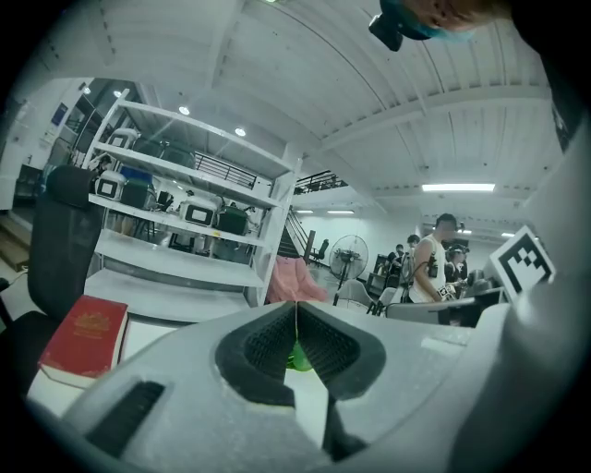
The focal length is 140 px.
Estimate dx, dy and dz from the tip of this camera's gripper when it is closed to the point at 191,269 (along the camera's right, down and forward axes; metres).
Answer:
(-0.987, 0.285, 0.989)

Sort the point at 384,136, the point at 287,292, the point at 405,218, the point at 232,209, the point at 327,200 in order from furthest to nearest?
the point at 327,200, the point at 405,218, the point at 384,136, the point at 287,292, the point at 232,209

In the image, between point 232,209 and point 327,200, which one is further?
point 327,200

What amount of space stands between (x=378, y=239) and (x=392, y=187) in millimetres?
1980

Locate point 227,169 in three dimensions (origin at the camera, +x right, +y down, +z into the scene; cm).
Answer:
(-330.0, -306.6, 594.6)

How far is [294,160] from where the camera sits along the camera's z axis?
203.1cm

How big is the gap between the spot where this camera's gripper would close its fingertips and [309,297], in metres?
1.834

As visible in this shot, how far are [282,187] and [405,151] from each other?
2071mm

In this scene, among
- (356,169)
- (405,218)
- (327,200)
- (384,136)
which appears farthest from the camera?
(327,200)

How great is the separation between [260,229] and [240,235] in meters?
0.569

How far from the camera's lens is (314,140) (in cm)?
216.9

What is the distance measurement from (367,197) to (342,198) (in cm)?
119.4

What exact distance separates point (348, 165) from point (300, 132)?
50.31 inches

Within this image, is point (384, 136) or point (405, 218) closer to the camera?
point (384, 136)

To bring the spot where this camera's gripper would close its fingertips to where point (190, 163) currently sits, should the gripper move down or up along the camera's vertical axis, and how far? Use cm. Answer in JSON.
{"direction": "up", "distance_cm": 69.0}

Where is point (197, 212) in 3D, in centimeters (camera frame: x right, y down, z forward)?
(-88.2, -18.1, 107.8)

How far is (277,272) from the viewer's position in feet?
5.534

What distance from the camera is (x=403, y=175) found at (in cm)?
233.4

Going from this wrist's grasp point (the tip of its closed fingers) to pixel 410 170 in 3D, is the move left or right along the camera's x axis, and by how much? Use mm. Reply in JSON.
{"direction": "right", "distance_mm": 2165}

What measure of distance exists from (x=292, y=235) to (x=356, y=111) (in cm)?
507.7

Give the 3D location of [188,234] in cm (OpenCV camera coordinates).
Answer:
(-211.4, 2.0, 233.9)

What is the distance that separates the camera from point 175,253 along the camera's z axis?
1.264 m

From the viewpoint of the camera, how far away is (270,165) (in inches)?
57.67

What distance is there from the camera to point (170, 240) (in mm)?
2258

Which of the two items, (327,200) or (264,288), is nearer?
(264,288)

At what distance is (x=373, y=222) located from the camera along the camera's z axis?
179.08 inches

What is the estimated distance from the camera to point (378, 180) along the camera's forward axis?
9.493 ft
